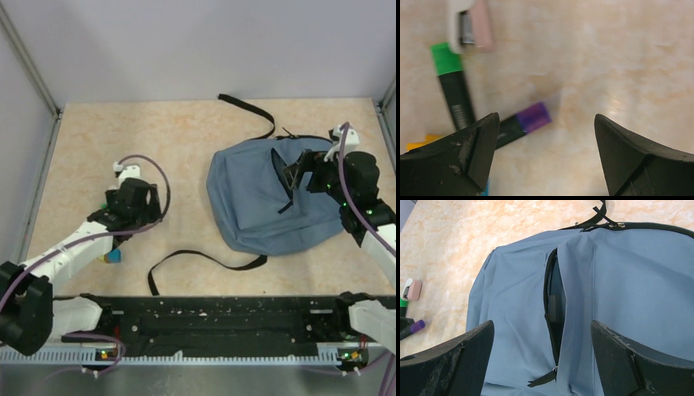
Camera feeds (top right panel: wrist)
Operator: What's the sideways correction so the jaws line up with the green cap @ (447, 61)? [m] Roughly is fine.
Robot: left by 0.10 m
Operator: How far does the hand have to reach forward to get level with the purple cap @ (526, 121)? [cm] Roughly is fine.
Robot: 2 cm
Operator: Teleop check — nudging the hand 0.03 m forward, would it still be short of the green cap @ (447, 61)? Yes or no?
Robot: yes
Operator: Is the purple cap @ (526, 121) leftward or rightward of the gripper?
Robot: left
